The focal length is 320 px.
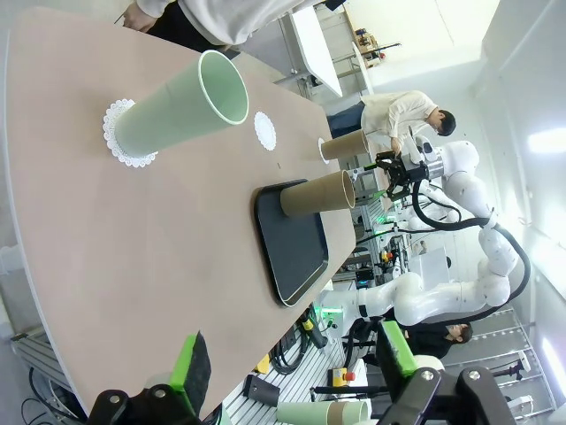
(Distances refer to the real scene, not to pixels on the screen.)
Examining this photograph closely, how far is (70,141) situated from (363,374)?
147.6 centimetres

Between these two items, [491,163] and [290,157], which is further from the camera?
[491,163]

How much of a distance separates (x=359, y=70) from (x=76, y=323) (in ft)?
14.294

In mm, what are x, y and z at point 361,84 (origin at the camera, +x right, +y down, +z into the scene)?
(1047, -1754, 3971)

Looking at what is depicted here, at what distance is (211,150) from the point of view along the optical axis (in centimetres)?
54.4

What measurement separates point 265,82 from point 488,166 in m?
5.112

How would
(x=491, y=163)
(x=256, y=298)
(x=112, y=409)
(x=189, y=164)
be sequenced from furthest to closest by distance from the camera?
(x=491, y=163), (x=256, y=298), (x=189, y=164), (x=112, y=409)

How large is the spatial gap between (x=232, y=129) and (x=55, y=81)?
0.371 metres

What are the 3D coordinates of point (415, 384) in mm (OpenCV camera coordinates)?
(38, 49, 79)

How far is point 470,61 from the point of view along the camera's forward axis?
334.7cm

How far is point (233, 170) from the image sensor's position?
0.595 meters

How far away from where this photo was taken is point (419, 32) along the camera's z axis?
3913mm

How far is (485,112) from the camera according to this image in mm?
4115

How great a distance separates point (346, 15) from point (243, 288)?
478.2 cm

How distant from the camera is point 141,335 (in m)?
0.344

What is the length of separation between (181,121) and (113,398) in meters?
0.283

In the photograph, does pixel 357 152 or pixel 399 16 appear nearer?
pixel 357 152

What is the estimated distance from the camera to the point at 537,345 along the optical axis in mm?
2981

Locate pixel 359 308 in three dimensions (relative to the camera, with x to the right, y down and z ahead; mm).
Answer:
(285, 348, 1142)

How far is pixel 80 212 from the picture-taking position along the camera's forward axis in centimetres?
30.1

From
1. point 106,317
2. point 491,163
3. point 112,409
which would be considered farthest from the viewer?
point 491,163

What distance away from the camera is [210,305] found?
46.5 centimetres

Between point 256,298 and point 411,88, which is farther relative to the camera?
point 411,88
